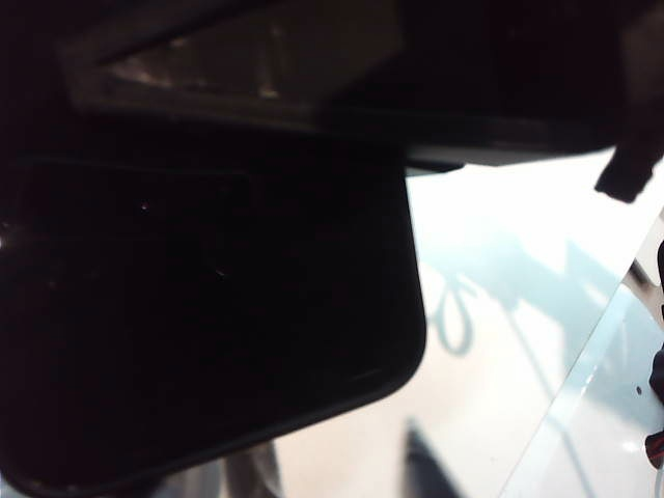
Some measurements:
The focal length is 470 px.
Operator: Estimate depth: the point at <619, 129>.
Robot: 2.9 inches.
